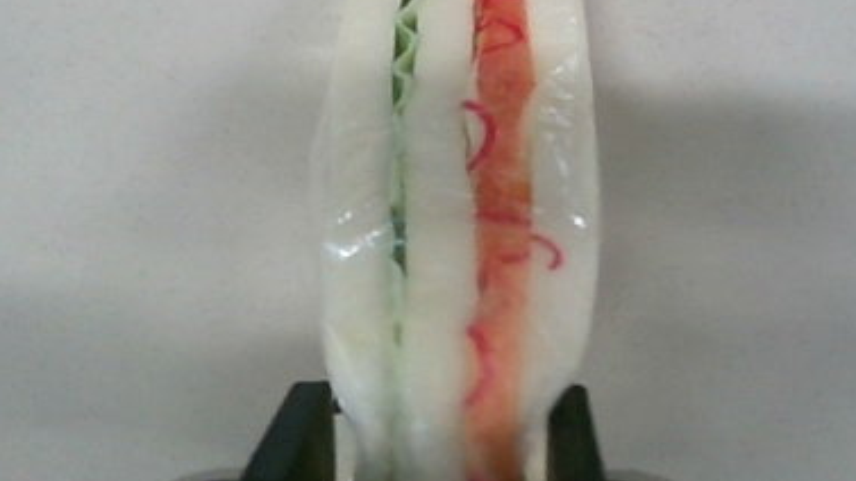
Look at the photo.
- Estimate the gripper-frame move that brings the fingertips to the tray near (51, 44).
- left by 9.5 centimeters, up by 6.8 centimeters, forward by 5.5 centimeters
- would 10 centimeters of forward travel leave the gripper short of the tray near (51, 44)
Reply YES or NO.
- NO
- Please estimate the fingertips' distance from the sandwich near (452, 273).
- 3.7 centimeters
